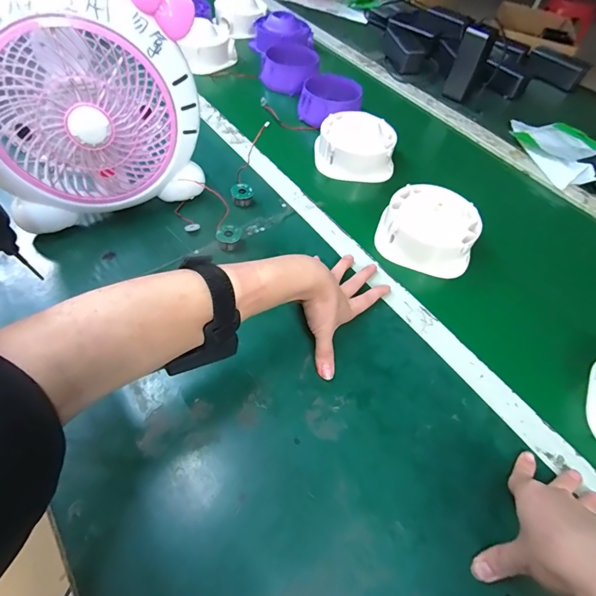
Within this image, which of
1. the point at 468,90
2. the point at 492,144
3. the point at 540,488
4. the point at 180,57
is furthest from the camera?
the point at 468,90

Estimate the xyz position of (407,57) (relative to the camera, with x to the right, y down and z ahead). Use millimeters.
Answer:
(246, -538, 815)

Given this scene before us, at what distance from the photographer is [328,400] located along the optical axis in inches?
15.04

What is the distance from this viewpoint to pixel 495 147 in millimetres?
702

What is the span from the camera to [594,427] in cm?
40.5

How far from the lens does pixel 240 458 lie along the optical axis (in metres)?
0.346

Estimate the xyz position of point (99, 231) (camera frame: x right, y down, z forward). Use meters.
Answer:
(-0.271, -0.091, 0.496)

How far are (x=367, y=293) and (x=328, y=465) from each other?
206 millimetres

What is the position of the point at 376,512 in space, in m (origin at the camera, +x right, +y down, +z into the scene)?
(0.070, 0.191, 0.324)

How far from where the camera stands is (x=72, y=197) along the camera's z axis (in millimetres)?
443

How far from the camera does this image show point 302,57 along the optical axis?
2.432ft

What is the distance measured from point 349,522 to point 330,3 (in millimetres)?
1264

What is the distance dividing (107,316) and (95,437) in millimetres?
173

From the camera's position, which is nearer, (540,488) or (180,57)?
(540,488)

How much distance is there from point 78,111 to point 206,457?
0.377 metres

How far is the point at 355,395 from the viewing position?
0.387 m

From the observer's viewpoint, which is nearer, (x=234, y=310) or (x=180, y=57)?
(x=234, y=310)

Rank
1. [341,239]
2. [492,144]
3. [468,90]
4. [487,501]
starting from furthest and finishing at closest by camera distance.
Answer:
[468,90] → [492,144] → [341,239] → [487,501]

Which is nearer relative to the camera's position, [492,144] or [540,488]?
[540,488]

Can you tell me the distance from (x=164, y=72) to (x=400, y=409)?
17.71 inches

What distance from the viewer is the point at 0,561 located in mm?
217

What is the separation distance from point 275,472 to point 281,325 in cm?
15.5

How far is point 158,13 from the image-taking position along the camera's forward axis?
1.243 ft
